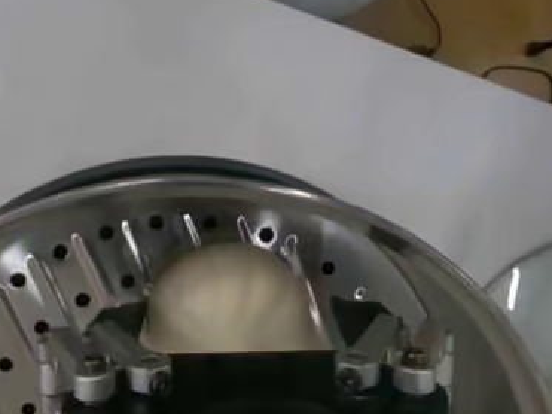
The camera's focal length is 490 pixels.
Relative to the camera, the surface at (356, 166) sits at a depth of 15.3 in.
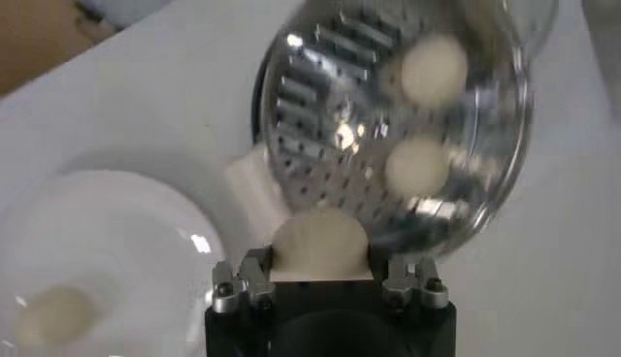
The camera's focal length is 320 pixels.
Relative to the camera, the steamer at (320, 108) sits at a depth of 14.0 in.
